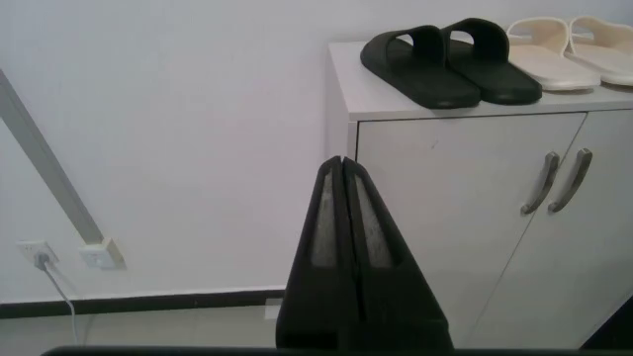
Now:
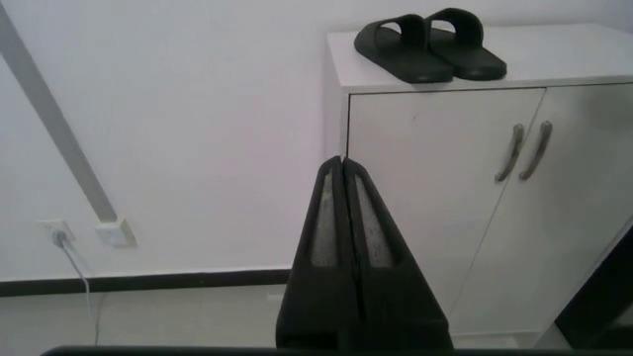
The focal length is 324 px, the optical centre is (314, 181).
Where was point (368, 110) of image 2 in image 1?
[380, 136]
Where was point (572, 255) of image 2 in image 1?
[601, 288]
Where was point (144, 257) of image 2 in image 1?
[134, 279]
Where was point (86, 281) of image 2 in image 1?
[71, 303]
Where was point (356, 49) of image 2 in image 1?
[363, 64]
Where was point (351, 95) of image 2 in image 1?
[360, 122]
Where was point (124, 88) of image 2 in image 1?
[106, 103]
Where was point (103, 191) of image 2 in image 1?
[87, 211]
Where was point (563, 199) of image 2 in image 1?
[596, 231]
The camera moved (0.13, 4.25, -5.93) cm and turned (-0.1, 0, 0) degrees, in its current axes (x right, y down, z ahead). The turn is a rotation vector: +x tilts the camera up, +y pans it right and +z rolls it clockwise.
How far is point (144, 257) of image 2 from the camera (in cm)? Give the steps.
Match in image 1: (134, 279)
Lens distortion: small
Corrected for the turn = (134, 279) rotated by (0.1, 0, 0) degrees = (134, 278)
Shift in y = 278 − 257 = 21 px
Pixels from centre = 278 − 181 = 97 px
Depth = (focal length × move down − pixels from centre × move ahead) / shift = (324 × 4.25 − 97 × (-5.93)) / 21 = (1377 − (-575.21)) / 21 = 1952.21 / 21 = 93.0 cm
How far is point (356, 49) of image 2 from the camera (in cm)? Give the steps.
Match in image 1: (363, 64)
Lens distortion: small
Corrected for the turn = (363, 64) rotated by (0.1, 0, 0) degrees = (363, 63)
Shift in y = 63 − 49 = 14 px
Pixels from centre = 63 − 181 = -118 px
Depth = (focal length × move down − pixels from centre × move ahead) / shift = (324 × 4.25 − (-118) × (-5.93)) / 14 = (1377 − 699.74) / 14 = 677.26 / 14 = 48.4 cm
